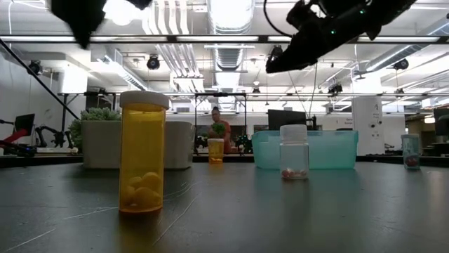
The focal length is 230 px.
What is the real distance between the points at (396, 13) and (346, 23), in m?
0.09
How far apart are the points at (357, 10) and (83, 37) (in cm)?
45.0
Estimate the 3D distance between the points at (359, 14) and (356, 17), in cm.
0.7
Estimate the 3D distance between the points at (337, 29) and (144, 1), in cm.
33.9
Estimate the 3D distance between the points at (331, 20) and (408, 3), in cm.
12.9
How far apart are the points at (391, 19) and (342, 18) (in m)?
0.10
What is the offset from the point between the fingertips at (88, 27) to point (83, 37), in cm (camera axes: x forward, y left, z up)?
1.7, 1.6, -0.4
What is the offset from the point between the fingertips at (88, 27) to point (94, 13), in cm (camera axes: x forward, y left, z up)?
-1.9, -1.8, 0.6
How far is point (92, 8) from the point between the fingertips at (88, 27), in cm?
2.9
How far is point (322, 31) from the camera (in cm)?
36.8
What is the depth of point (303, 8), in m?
0.41
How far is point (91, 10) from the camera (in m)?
0.23
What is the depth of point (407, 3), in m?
0.40
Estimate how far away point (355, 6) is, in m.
0.42
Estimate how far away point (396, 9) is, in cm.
40.6
